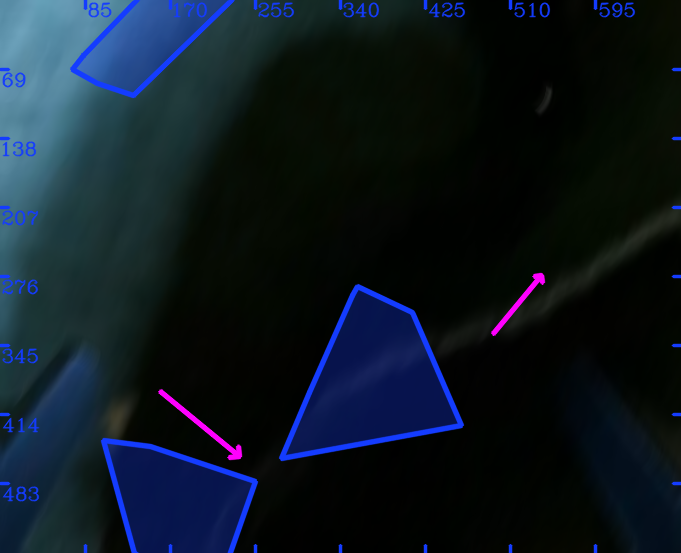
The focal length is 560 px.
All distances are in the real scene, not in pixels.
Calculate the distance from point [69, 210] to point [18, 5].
~0.071 metres
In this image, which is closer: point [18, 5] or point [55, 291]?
point [18, 5]
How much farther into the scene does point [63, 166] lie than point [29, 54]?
~0.023 metres
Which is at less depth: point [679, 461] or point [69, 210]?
point [679, 461]
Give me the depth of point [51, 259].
~0.175 metres
